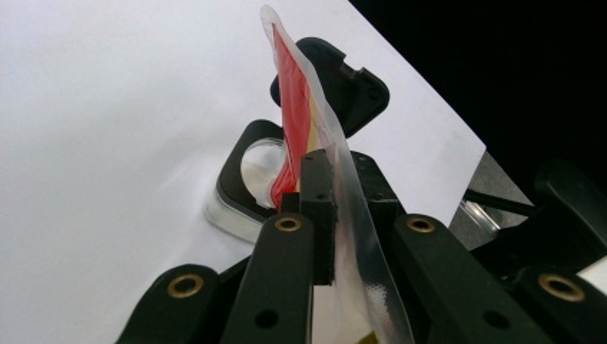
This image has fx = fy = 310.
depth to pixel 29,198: 9.1 in.
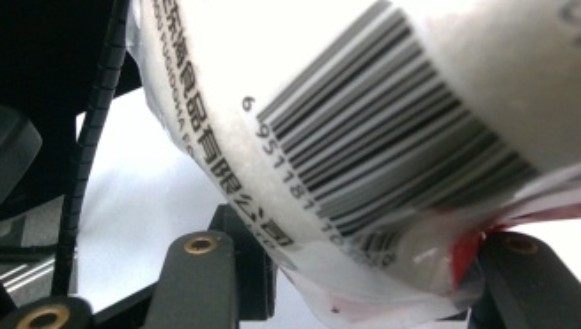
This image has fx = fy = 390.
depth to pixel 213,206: 8.8 in.
